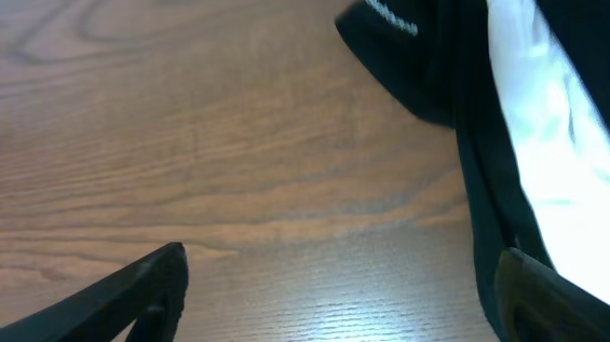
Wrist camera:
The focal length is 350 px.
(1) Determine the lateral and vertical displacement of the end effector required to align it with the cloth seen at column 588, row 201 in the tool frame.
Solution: 14.4 cm right, 4.3 cm down
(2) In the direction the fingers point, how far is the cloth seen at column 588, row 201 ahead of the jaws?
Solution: 10.1 cm
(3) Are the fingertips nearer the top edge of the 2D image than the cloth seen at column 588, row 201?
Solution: no
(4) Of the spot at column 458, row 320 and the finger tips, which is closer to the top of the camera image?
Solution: the finger tips
